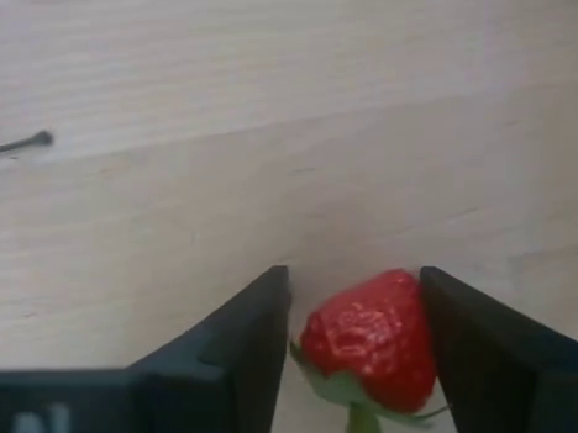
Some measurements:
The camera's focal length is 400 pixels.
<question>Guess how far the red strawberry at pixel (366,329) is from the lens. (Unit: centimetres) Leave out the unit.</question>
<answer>9.6</answer>
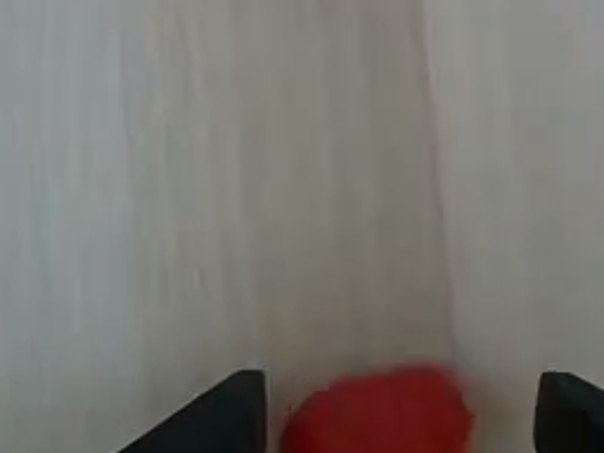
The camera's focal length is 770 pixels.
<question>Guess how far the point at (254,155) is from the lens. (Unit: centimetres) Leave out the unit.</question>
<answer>12.8</answer>
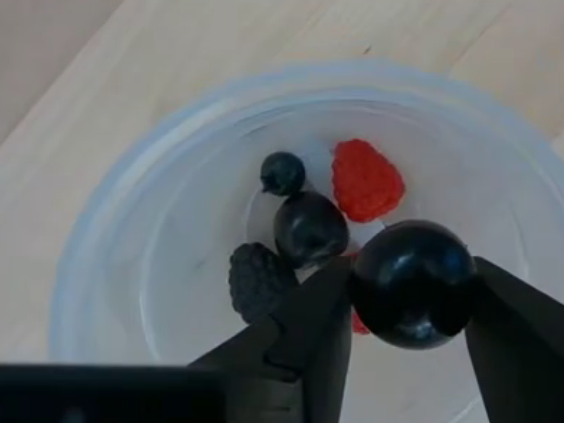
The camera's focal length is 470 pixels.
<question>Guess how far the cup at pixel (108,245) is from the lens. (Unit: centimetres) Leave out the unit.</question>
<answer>18.8</answer>
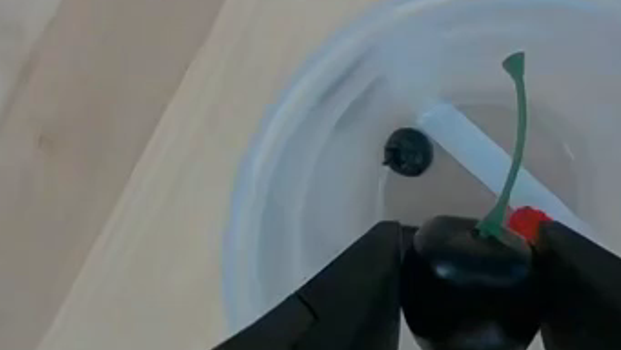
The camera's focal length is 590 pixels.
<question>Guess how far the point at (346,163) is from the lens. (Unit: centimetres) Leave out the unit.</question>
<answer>20.1</answer>
